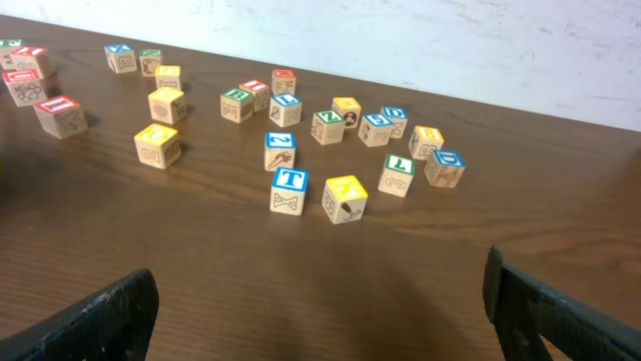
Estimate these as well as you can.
* **the yellow cube @ x=344, y=195 distance (gripper tips):** 19.2 cm.
